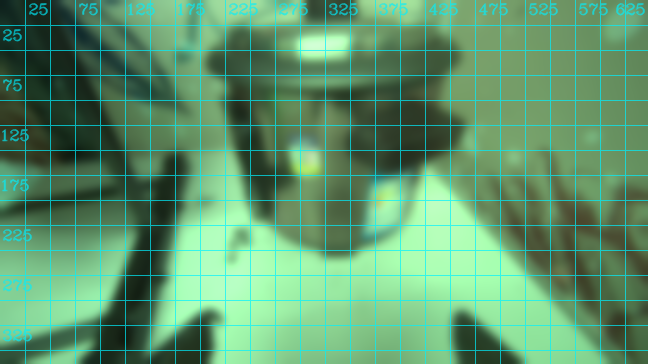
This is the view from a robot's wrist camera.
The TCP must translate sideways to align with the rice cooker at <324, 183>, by seven millimetres left.
